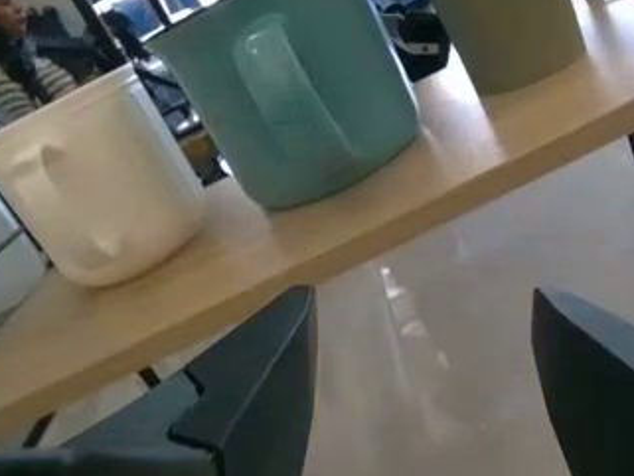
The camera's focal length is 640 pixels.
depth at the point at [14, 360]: 12.1 in.
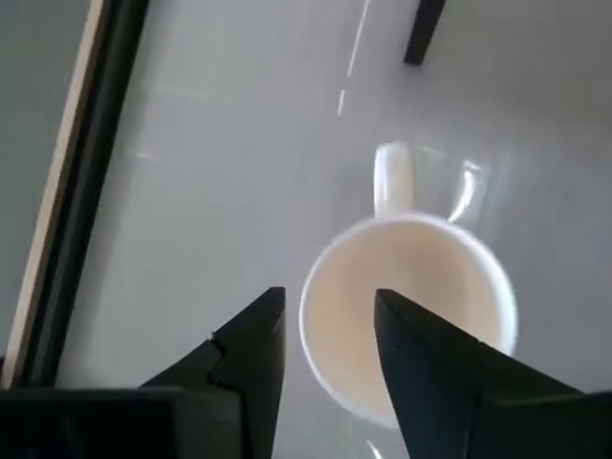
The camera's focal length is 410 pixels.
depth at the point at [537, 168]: 9.7 in.
